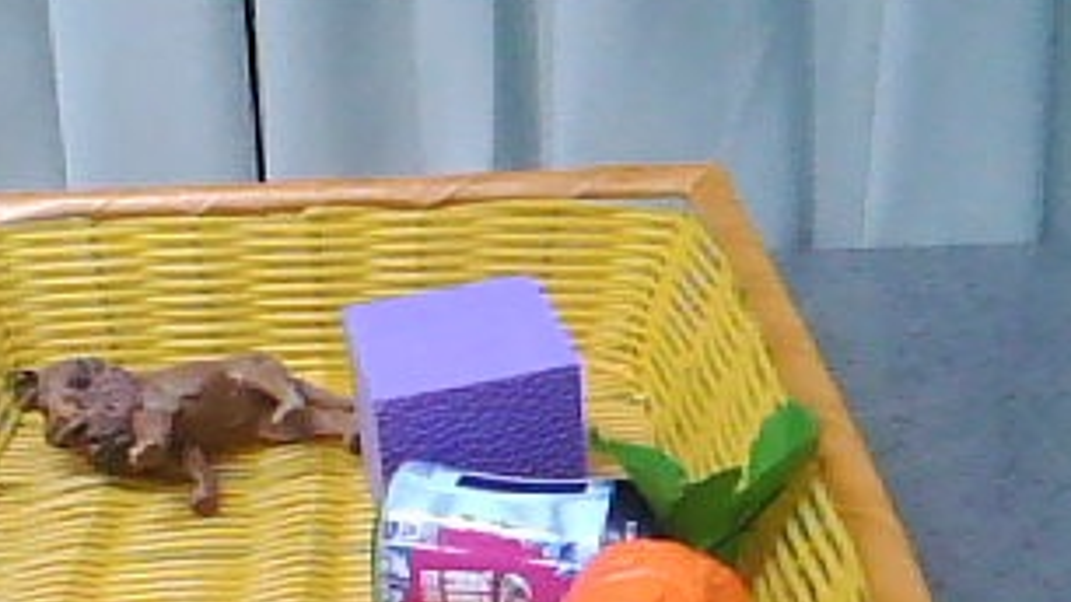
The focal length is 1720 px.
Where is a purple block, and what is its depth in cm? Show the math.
Pixel: (467, 372)
Edges: (363, 403), (581, 371)
Size in pixels = √((581 - 363)² + (403 - 371)²) = 220 px
True size ≈ 6.1 cm
Distance from the camera = focal length · true size / size in pixels = 1720 · 6.1 / 220 = 47.7 cm
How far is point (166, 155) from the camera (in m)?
0.750
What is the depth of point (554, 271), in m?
0.613
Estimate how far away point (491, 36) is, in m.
0.718
